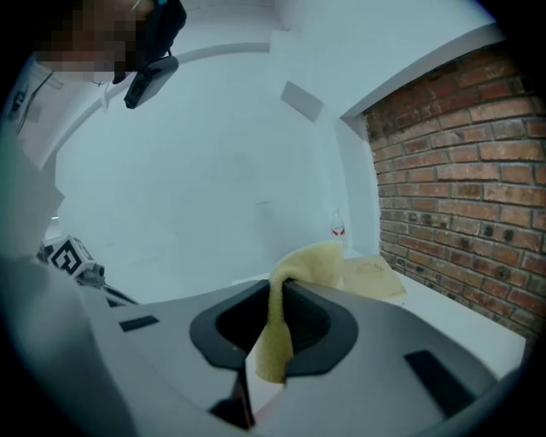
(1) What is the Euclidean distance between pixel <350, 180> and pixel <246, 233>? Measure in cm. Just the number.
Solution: 56.7
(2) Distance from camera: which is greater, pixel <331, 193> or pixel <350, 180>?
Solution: pixel <331, 193>
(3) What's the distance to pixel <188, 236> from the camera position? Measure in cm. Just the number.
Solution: 58.5
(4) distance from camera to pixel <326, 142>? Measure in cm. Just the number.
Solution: 59.3
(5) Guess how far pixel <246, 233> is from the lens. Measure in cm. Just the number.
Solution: 63.3
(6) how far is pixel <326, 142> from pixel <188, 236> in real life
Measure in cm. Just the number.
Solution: 86.1
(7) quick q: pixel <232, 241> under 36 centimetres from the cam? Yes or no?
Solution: No
